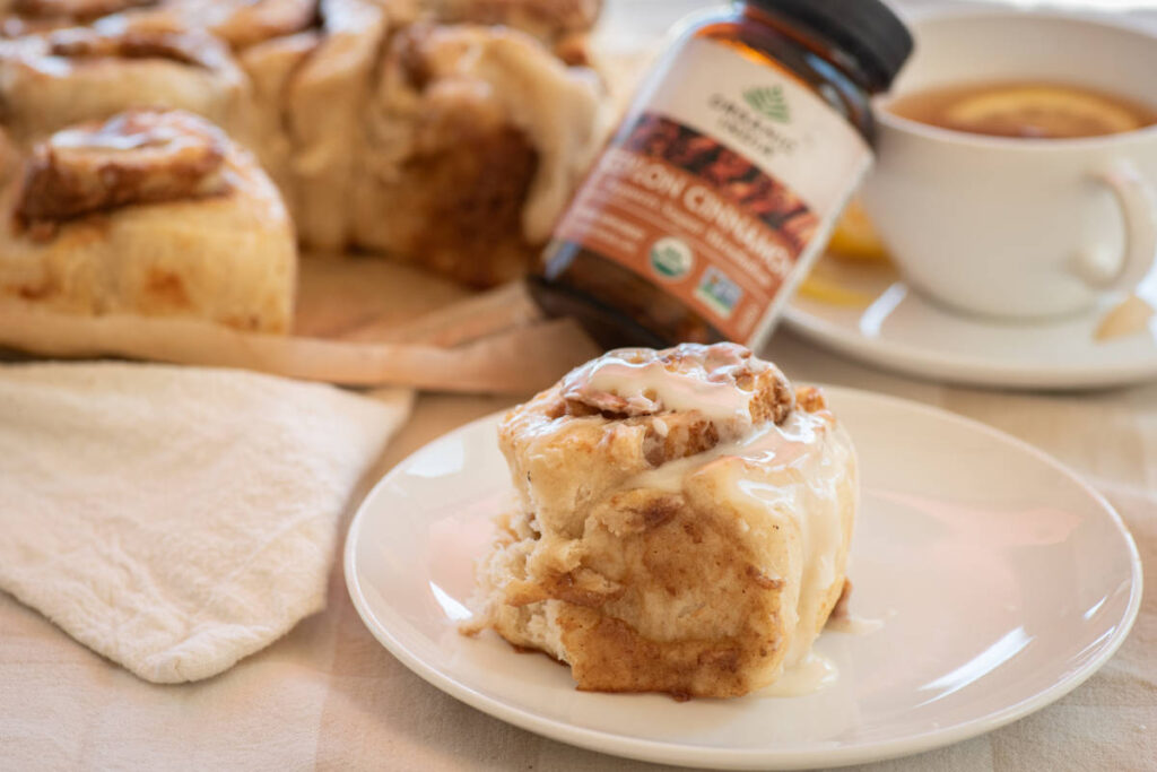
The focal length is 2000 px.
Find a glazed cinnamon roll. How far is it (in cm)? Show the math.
Location: (671, 521)
Edge pixels: (480, 615), (849, 437)
Apparent size = √((849 - 480)² + (615 - 437)²) = 410 px
Actual size ≈ 8.3 cm
Distance = focal length · actual size / apparent size = 2000 · 8.3 / 410 = 40.5 cm
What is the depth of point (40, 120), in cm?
59.0
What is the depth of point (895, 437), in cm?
50.1
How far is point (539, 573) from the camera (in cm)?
40.6
